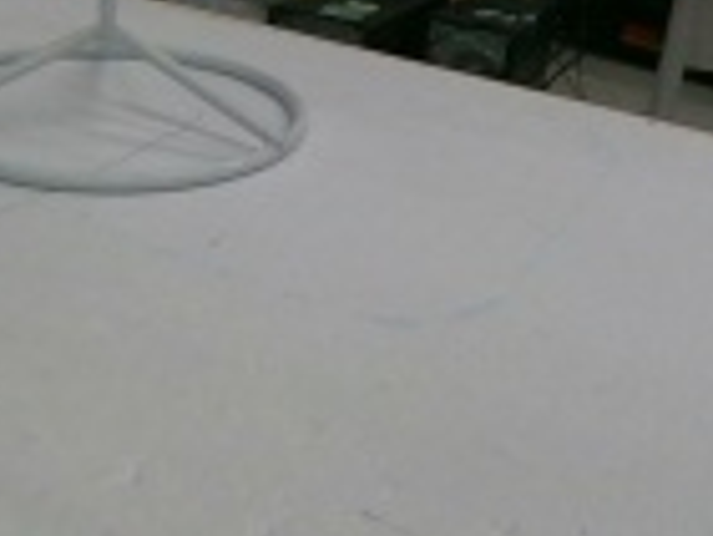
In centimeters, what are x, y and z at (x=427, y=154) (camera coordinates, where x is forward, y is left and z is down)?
(36.9, -2.3, -3.8)

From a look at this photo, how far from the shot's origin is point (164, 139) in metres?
0.359

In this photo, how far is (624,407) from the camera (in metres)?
0.245

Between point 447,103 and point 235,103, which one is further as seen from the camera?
point 447,103

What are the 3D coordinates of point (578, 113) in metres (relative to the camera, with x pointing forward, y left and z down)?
(0.425, -0.085, -0.060)

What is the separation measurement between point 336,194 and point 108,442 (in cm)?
13.8

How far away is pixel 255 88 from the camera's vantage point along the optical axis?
16.22 inches

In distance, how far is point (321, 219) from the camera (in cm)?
31.4

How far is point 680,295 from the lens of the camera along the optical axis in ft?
0.966

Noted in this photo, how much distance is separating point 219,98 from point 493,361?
16.5 cm

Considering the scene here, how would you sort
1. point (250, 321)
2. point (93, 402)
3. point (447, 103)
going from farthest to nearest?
point (447, 103) → point (250, 321) → point (93, 402)

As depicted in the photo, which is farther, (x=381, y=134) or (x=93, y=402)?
(x=381, y=134)

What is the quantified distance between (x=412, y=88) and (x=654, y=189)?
0.367 feet

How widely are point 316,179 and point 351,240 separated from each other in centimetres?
4.3

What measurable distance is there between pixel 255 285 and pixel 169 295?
2.2 centimetres

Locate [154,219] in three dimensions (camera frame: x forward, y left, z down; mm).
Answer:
(303, 56, -14)

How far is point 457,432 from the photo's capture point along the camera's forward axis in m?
0.230

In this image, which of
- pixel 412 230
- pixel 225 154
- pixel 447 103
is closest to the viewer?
pixel 412 230

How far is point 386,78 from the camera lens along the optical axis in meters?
0.441

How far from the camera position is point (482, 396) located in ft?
0.794

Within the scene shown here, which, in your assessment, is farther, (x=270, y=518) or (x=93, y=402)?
(x=93, y=402)

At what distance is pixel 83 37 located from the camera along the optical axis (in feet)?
1.352

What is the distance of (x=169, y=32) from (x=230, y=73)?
6.5 centimetres
